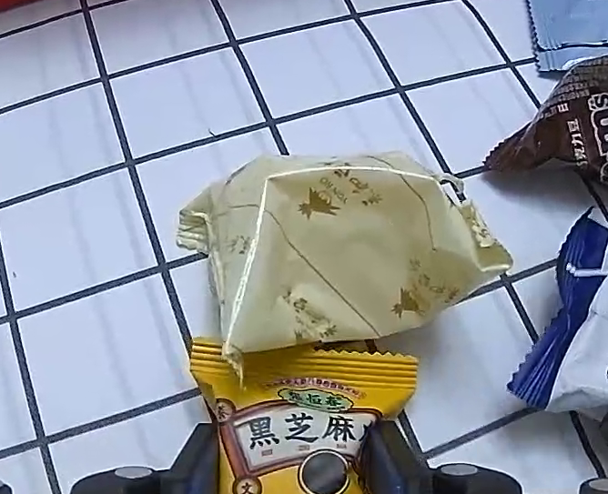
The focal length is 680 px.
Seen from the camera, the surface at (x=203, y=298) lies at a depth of 0.19 m.
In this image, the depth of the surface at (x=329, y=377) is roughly 0.16 m.
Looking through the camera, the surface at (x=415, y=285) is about 0.17 m away.
